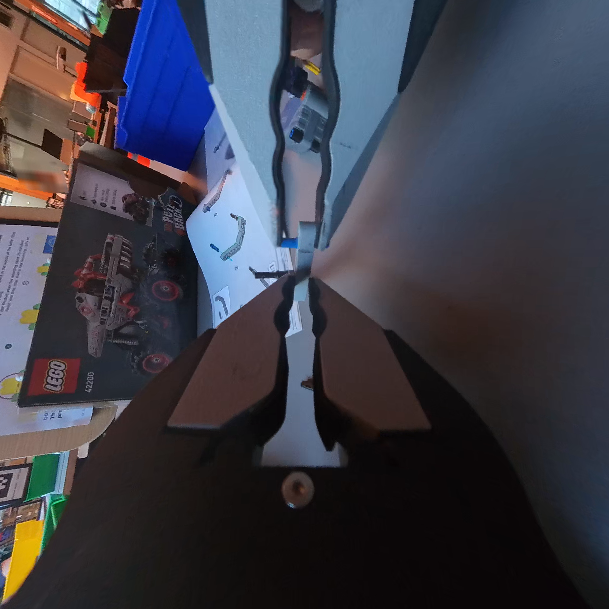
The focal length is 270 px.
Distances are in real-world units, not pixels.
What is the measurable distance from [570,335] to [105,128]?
7.874ft

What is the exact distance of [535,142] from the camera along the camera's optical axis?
0.11 meters

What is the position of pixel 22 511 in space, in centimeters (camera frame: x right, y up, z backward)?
(-334.5, -245.7, -312.4)

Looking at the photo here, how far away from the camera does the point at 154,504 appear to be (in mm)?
48

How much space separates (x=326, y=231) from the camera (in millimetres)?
121

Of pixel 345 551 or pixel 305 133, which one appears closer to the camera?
pixel 345 551

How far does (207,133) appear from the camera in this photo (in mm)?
405

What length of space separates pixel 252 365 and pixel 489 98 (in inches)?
6.39

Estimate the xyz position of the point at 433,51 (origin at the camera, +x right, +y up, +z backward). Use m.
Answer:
(0.073, 0.144, -0.152)

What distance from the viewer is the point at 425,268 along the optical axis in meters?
0.14

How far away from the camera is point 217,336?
0.09m

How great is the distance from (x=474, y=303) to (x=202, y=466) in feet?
0.40

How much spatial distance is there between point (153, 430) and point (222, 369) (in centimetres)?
2.2

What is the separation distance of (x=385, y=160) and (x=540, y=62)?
73mm

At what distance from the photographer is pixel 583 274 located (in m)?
0.10

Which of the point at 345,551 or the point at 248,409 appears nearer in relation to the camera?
the point at 345,551

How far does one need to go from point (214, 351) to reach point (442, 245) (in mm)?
117

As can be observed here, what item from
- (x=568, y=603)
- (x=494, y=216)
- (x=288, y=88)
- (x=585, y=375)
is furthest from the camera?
(x=288, y=88)

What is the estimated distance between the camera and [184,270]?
0.34m

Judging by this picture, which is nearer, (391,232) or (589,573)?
(589,573)

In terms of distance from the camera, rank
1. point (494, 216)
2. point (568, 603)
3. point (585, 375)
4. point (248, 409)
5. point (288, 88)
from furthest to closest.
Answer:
point (288, 88) → point (494, 216) → point (585, 375) → point (248, 409) → point (568, 603)

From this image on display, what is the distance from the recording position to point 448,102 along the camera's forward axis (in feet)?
0.46

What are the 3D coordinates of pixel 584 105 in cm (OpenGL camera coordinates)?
(10.7, 7.6, -10.3)
